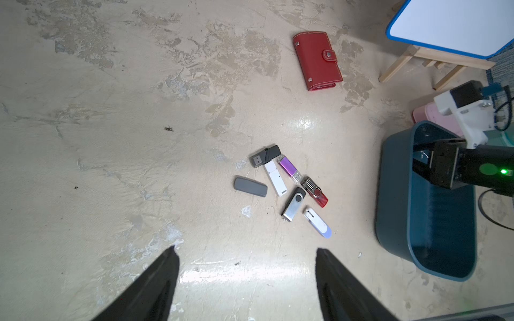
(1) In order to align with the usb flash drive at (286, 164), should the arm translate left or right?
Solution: Right.
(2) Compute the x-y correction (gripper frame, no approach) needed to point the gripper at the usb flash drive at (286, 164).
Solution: 6.1 cm to the right, 6.2 cm down.
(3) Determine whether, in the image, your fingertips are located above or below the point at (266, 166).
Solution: Below.
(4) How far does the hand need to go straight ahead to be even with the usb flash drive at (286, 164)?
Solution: 20.7 cm.
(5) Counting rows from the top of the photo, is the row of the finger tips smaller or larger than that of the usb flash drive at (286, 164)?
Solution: Larger.
